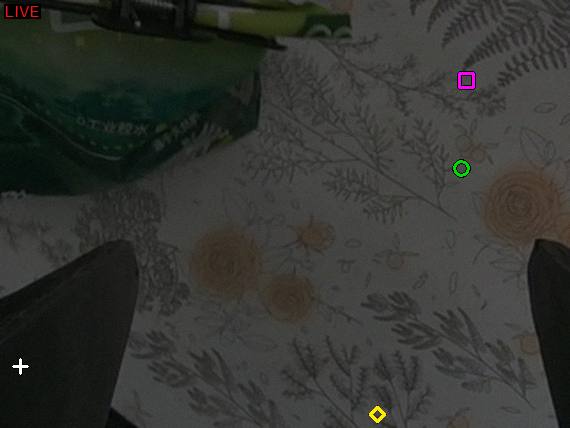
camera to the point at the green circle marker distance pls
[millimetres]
approx. 386 mm

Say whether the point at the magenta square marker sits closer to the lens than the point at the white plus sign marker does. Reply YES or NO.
NO

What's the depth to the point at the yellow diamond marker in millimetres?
approx. 401 mm

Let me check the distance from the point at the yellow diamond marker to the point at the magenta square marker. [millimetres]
approx. 197 mm

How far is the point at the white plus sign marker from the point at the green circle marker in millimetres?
approx. 320 mm

